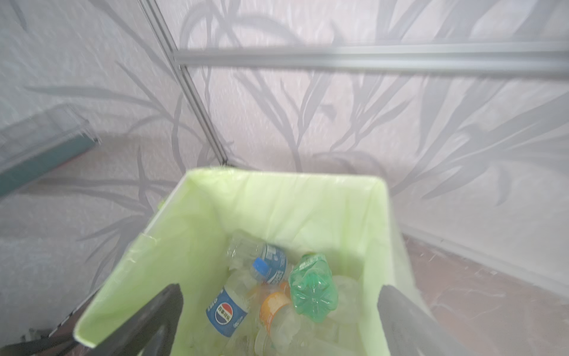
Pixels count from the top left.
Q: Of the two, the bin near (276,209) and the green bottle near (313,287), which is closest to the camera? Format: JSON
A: {"answer": "green bottle"}
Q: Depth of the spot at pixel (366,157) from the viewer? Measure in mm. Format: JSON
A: {"answer_mm": 479}
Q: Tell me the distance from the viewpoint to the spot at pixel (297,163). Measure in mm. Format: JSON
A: {"answer_mm": 641}
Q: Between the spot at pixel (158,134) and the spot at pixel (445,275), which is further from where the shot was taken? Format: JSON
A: {"answer": "spot at pixel (158,134)"}
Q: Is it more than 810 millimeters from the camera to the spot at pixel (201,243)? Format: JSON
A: {"answer": false}
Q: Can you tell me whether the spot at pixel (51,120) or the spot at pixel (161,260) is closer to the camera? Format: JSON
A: {"answer": "spot at pixel (161,260)"}
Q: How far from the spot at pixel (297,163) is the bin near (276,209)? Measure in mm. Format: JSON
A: {"answer_mm": 327}
